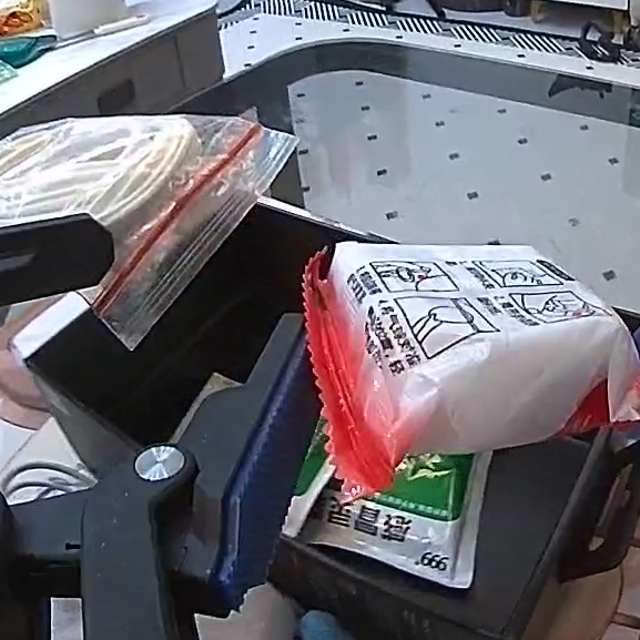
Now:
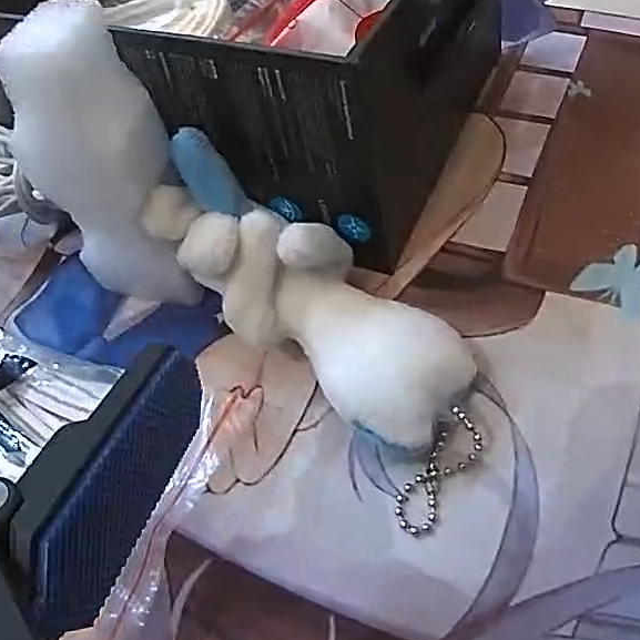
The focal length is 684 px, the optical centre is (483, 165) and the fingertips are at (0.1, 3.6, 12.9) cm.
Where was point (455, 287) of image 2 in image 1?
out of view
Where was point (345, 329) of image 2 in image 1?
out of view
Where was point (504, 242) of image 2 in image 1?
out of view
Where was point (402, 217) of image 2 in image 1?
out of view
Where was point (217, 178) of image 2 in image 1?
out of view
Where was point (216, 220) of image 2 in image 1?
out of view
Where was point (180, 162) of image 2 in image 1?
[307, 638]
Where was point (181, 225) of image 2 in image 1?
out of view
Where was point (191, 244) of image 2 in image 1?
out of view
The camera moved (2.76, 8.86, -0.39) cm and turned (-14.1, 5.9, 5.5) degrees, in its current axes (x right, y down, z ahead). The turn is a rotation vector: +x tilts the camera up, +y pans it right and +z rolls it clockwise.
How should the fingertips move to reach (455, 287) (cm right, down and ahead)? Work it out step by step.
Match in image 1: out of view, so can't triangulate
Depth ≈ 18.5 cm
Right of the camera = (x - centre x) × depth / focal length = (455 - 483) × 18.5 / 684 = -0.8 cm
Down from the camera = (y - centre y) × depth / focal length = (287 - 165) × 18.5 / 684 = 3.3 cm
From the fingertips = (right, down, depth) - fingertips = (-0.8, 3.3, 18.5) - (0.1, 3.6, 12.9) = (-0.9, -0.3, 5.6) cm
Between the fingers? no
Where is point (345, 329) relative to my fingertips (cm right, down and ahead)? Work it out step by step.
Match in image 1: out of view, so can't triangulate
Depth ≈ 14.7 cm
Right of the camera ≈ -3.1 cm
Down from the camera ≈ 3.7 cm
From the fingertips = (right, down, depth) - fingertips = (-3.1, 3.7, 14.7) - (0.1, 3.6, 12.9) = (-3.2, 0.1, 1.8) cm
Between the fingers? no
